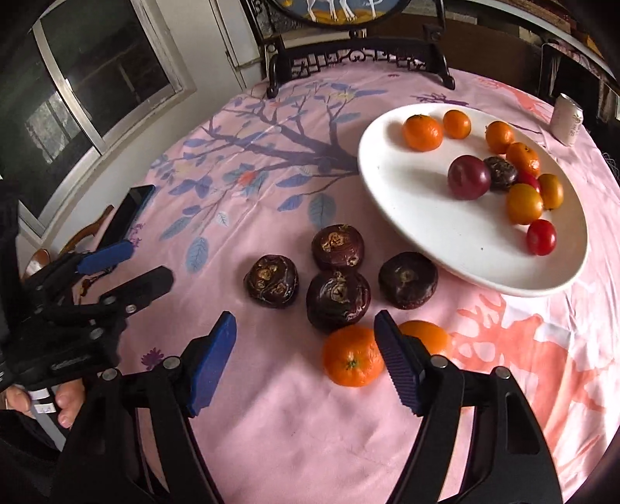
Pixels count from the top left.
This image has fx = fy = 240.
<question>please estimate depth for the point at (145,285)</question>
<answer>11.7 centimeters.</answer>
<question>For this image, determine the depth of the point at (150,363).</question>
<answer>16.5 centimeters.</answer>
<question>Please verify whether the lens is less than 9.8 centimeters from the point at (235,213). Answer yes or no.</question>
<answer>No.</answer>
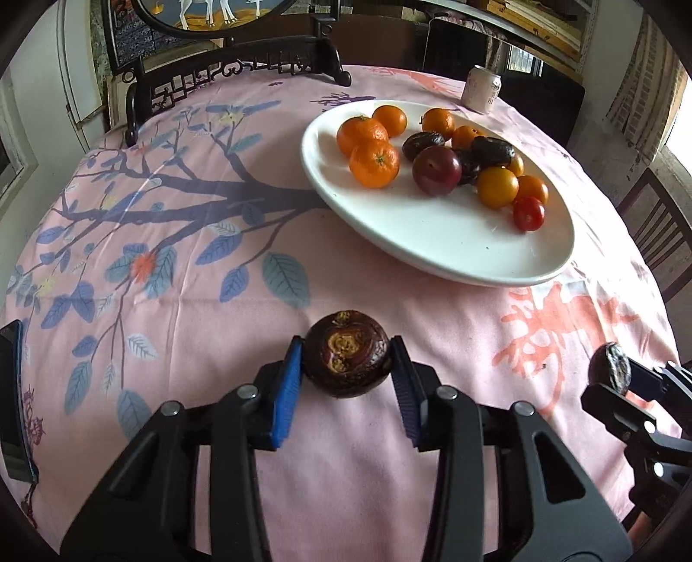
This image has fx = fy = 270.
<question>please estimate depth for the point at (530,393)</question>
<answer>12.4 centimeters.</answer>
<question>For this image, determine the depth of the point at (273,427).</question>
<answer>6.7 centimeters.</answer>
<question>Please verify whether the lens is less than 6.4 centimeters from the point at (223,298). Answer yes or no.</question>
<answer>No.</answer>
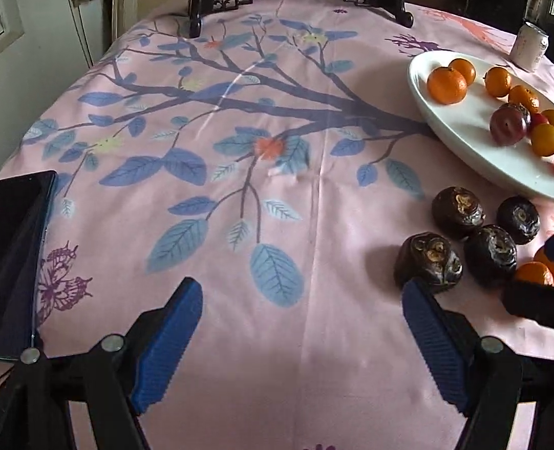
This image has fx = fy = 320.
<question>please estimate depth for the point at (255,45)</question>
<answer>35.9 centimeters.</answer>
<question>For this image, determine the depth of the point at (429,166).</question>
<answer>23.8 centimeters.</answer>
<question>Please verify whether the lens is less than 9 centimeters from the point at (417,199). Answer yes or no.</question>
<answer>No.</answer>
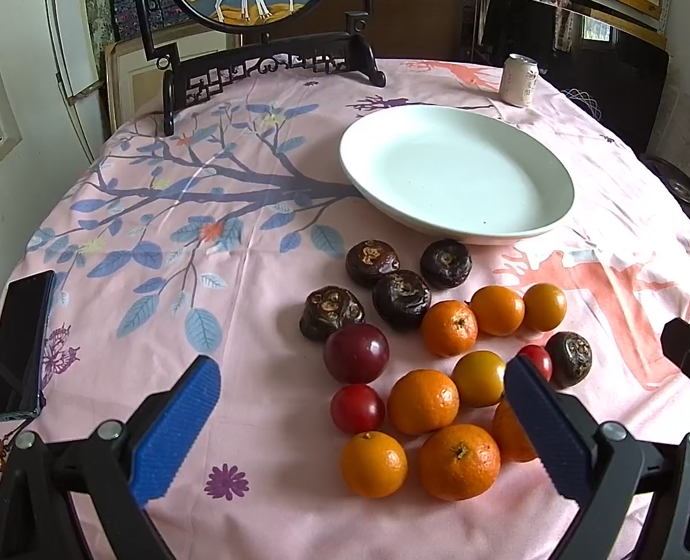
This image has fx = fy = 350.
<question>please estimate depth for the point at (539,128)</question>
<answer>43.3 centimeters.</answer>
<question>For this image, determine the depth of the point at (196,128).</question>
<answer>46.1 centimeters.</answer>
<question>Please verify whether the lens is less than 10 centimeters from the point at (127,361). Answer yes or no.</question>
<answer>No.</answer>
